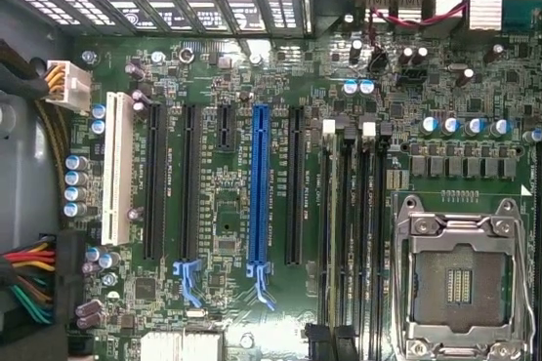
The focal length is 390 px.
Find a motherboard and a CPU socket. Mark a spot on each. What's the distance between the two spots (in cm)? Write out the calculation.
Motherboard: at (397, 187), depth ≈ 22.3 cm
CPU socket: at (461, 306), depth ≈ 21.9 cm
Difference across the image ≈ 7.7 cm
Depth difference = 22.3 - 21.9 = 0.4 cm
Straight-line distance = √(difference across the image² + depth difference²) = √(7.7² + 0.4²) = 7.7 cm
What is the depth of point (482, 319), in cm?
21.8
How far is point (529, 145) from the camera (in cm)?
22.2
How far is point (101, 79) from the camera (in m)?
0.228
